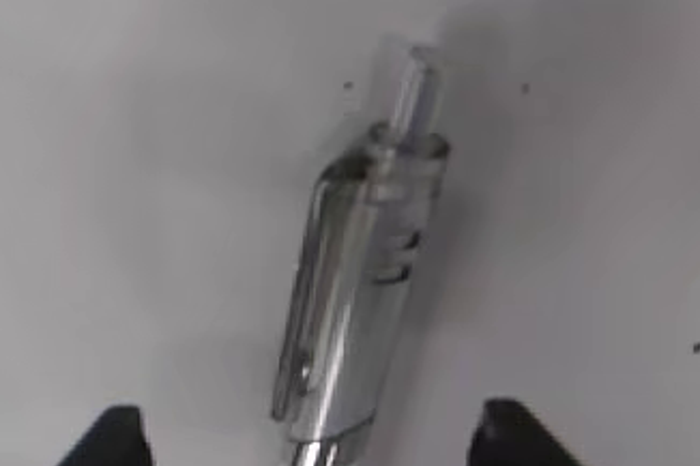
Input: Distance, please: fingertips to the pen at <374, 200>. Measure in centimetres. Just the number.
Output: 3.1
